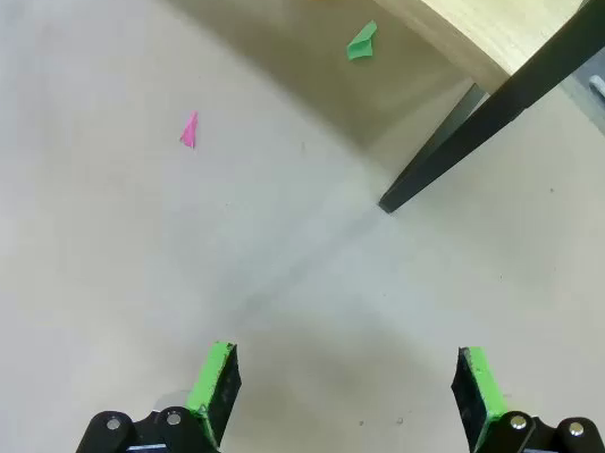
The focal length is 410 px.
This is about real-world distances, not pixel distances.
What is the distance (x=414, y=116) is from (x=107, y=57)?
23.7cm

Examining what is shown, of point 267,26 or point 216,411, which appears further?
point 267,26

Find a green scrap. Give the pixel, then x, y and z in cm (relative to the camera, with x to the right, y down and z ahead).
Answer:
(360, 40), at (4.0, -13.3, 27.4)

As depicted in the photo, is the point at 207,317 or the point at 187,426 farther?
the point at 207,317

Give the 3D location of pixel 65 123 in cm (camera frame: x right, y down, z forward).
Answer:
(-18.2, -7.9, 27.6)

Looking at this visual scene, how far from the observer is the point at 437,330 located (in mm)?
235

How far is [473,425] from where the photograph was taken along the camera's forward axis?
0.10 m

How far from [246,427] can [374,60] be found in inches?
10.00

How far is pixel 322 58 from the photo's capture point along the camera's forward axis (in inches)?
10.73

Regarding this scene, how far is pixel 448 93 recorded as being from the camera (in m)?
0.26

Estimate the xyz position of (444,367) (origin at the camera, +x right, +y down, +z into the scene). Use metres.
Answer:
(0.085, 0.085, 0.231)

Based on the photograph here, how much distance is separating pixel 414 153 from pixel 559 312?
14.2 cm

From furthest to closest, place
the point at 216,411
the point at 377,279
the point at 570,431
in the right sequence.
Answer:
the point at 377,279, the point at 216,411, the point at 570,431

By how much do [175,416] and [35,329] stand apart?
8.75 inches

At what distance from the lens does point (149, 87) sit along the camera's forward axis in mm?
276

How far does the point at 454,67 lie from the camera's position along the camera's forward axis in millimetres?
266

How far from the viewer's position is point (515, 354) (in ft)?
0.75

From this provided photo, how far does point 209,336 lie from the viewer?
0.795 ft
